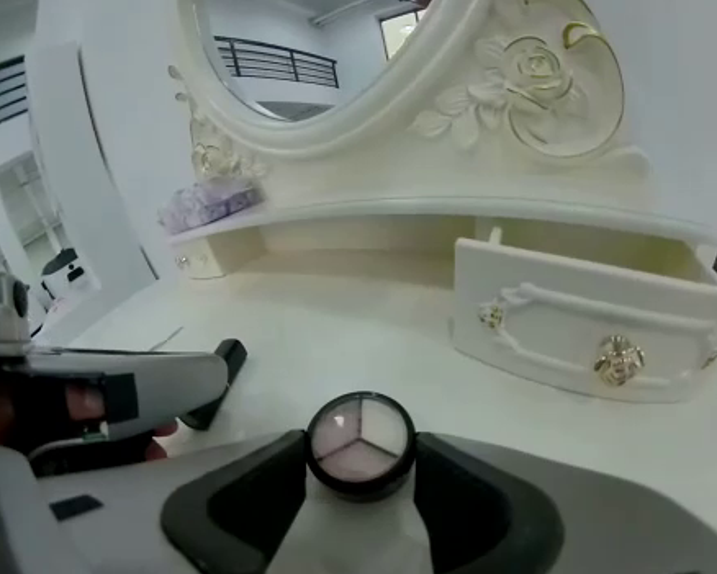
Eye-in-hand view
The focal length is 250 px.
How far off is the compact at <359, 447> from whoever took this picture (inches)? It's 3.6 inches away.
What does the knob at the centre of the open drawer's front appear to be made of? The knob appears to be made of shiny, gold-toned metal.
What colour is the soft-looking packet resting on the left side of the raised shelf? Pale purple and white
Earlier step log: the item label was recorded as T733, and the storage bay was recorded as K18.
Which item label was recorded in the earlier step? T733
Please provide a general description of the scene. A gripper holds a small round container with three pale sections above a white dressing table. The table has a framed mirror, carved floral decoration with gold accents, and an open drawer on the right. A second gripper-like device is visible on the left, near a dark elongated object lying on the tabletop.
